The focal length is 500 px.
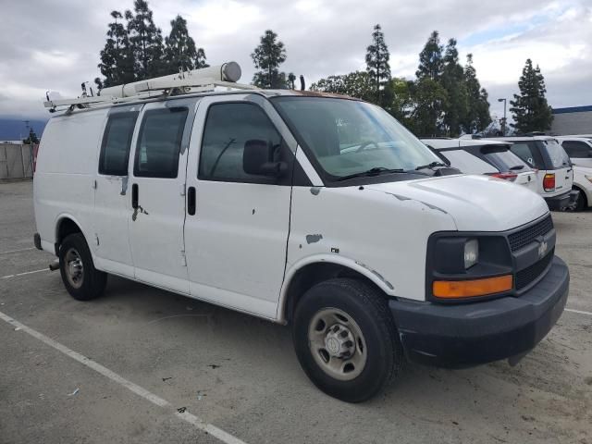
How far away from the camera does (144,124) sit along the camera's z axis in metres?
4.66

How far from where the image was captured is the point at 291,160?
3.47m

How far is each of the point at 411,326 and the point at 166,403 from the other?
178 cm

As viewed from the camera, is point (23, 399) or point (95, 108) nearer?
point (23, 399)

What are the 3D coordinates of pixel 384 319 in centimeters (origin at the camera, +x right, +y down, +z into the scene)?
(55, 60, 308)

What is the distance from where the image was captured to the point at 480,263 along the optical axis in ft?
9.68

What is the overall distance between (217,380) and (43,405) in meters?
1.21

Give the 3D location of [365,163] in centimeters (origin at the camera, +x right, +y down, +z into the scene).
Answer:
(51, -43, 361)

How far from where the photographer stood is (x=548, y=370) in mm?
3854

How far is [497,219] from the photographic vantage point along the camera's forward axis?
295cm

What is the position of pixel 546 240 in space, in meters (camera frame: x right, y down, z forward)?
(1.77, 0.13, 3.53)

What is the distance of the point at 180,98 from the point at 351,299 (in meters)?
2.43

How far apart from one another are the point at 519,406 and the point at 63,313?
4.50 m

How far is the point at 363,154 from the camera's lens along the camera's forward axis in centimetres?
369

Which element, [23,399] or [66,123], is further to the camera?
[66,123]

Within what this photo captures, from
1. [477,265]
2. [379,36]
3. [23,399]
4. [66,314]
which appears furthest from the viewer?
[379,36]

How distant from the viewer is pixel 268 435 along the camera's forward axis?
307 cm

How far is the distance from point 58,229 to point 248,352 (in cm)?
305

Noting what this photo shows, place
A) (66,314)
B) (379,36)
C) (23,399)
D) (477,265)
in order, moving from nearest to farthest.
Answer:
(477,265) → (23,399) → (66,314) → (379,36)

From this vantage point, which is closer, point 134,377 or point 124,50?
point 134,377

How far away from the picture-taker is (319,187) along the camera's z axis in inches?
131

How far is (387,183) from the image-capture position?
3.29 m

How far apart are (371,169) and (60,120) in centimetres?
410
